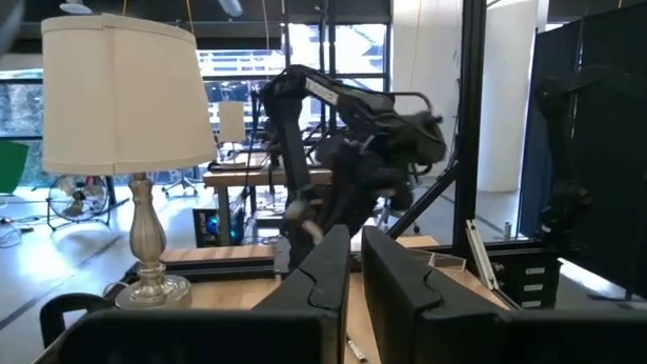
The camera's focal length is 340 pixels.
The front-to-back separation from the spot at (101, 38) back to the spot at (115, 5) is 3.56 m.
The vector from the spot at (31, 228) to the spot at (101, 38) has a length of 4.36 m.
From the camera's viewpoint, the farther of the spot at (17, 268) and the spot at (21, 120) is the spot at (21, 120).
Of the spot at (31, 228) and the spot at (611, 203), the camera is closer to the spot at (611, 203).
